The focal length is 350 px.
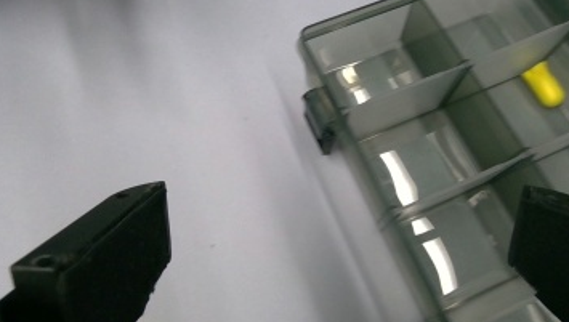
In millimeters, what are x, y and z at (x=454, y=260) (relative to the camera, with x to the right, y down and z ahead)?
(84, 49, 165)

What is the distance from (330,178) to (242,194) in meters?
0.048

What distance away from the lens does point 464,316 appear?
15.7cm

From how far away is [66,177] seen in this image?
20.4 centimetres

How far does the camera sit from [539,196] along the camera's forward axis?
0.241 feet

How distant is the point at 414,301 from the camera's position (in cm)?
16.2

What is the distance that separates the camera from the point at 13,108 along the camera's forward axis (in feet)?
0.735

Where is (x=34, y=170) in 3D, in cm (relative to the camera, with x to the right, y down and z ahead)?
(-14.4, 0.6, 20.8)

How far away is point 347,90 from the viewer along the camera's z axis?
20.3 centimetres

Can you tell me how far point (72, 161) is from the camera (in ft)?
0.680

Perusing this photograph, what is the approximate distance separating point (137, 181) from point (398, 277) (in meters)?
0.148

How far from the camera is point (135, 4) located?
0.243 m

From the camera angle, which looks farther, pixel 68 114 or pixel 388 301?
pixel 68 114

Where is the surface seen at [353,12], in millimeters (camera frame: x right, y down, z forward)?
(34, -73, 171)

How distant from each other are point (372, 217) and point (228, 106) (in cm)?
10.4

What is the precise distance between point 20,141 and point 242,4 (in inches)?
6.32

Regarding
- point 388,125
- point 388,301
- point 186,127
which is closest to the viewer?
point 388,301

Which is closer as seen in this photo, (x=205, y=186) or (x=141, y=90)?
(x=205, y=186)

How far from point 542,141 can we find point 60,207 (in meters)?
0.266

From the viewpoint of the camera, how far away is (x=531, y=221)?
76 millimetres

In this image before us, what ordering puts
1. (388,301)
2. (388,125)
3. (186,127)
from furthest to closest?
(186,127), (388,125), (388,301)

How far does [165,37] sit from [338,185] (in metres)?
0.148
